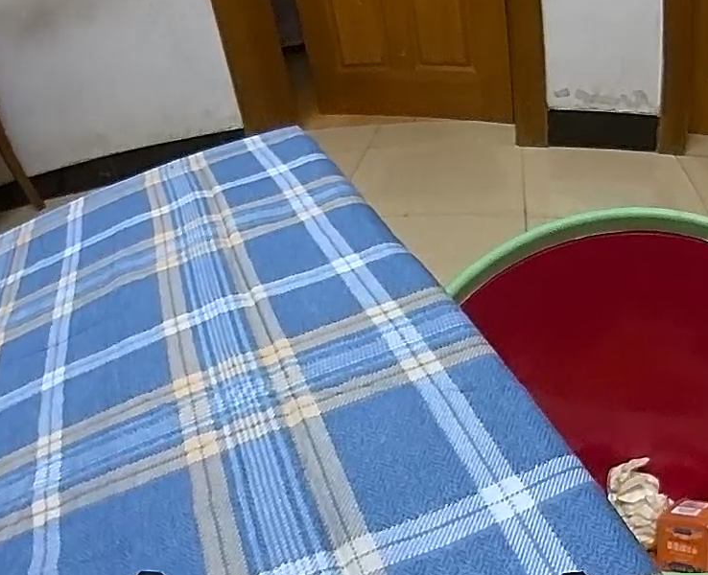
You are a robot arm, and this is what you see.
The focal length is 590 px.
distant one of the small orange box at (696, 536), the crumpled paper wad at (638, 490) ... crumpled paper wad
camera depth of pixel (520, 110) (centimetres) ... 176.5
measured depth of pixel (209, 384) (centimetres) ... 23.0
